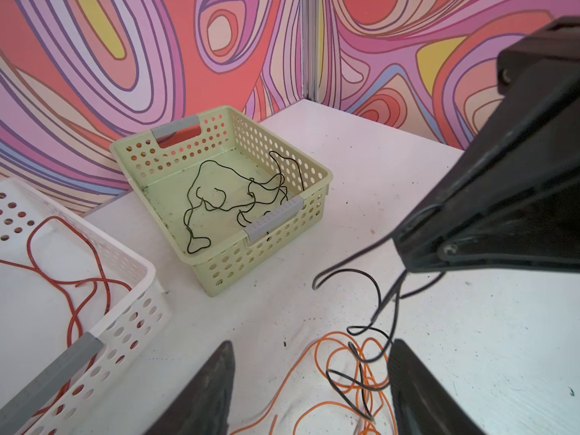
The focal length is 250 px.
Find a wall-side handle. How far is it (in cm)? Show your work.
Pixel: (177, 131)
Opposite edges: (156, 139), (199, 123)
Span in pixels = √((199 - 156)² + (139 - 123)²) = 46 px
True span ≈ 7.8 cm
Depth = focal length × true span / span in pixels = 250 × 7.8 / 46 = 42.4 cm
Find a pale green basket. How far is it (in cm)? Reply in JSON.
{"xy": [232, 141], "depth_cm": 52.6}
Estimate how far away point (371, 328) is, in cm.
28.6
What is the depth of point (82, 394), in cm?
21.7
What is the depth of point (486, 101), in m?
0.53
